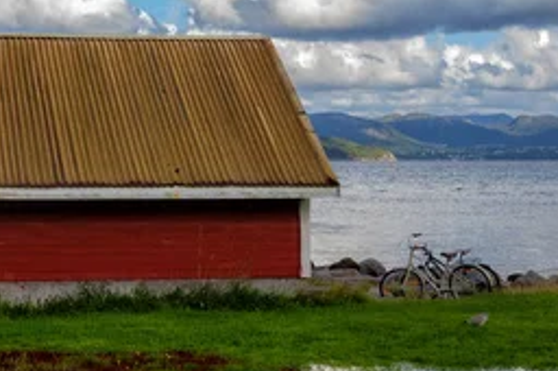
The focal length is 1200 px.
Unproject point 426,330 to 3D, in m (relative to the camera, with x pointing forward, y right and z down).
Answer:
(21.33, 2.52, 2.51)

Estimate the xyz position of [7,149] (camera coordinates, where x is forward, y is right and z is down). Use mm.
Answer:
(23939, -5486, -728)

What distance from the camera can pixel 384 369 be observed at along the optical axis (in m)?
17.4

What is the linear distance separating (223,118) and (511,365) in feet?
33.7

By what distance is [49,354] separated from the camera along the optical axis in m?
17.8

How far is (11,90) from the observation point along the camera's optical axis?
26.1 metres

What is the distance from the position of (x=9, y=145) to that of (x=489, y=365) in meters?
11.0

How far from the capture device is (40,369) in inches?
647

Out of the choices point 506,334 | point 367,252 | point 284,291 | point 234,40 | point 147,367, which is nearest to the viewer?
point 147,367

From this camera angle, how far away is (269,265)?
2474 centimetres

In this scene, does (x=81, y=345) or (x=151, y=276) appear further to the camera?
(x=151, y=276)

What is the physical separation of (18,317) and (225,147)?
5.91 m

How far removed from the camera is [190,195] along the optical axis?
23.9 m

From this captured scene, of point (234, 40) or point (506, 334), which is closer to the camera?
point (506, 334)

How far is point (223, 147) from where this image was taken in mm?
25275

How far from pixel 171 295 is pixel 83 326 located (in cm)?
335

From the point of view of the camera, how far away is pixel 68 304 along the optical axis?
2309 cm

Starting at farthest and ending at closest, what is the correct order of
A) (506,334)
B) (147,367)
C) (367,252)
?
(367,252)
(506,334)
(147,367)

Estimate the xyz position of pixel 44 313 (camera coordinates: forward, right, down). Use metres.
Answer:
(22.56, -4.44, 2.43)

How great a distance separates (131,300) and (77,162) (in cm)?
300

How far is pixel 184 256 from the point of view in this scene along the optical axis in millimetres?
24278

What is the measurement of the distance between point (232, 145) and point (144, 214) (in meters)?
2.59

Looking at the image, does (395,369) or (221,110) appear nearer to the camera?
(395,369)
